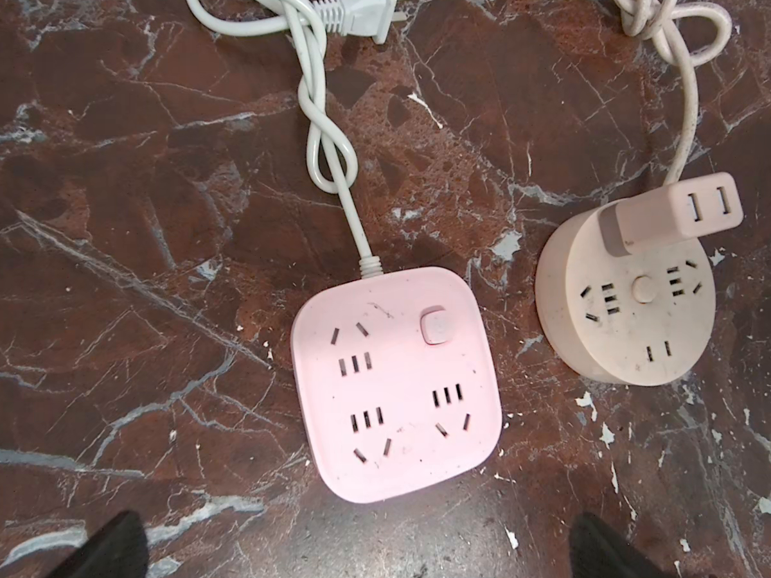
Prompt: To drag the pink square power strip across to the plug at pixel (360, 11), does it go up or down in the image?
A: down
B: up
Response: B

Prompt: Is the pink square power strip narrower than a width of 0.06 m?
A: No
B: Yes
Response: A

